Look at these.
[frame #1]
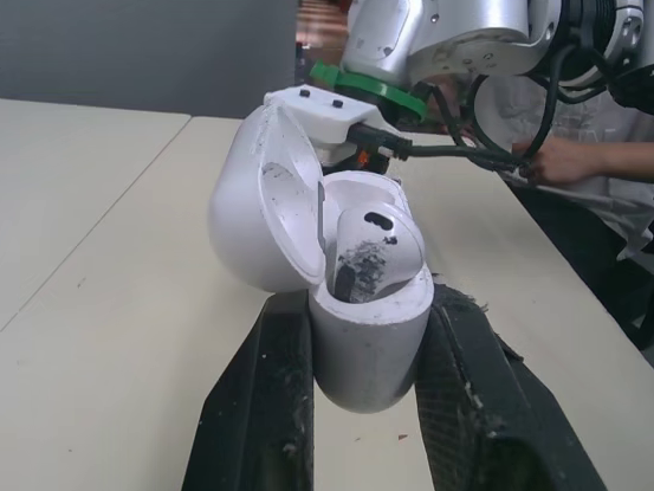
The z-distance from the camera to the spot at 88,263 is 32.9 centimeters.
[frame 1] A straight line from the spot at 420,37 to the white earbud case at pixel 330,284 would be 23.6 centimeters long.
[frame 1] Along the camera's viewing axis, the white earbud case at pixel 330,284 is 7.5 centimeters out.
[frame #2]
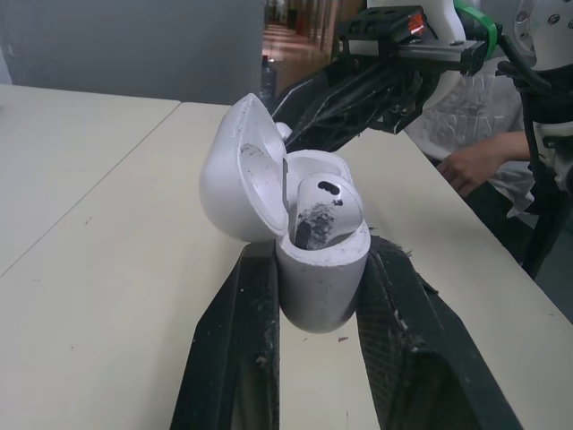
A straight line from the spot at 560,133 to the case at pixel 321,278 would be 27.9 centimeters long.
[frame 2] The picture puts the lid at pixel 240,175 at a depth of 7.1 centimeters.
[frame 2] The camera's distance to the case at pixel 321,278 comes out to 7.2 centimeters.
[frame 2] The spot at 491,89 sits 80.9 centimeters from the camera.
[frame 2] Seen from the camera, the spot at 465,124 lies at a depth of 87.6 centimeters.
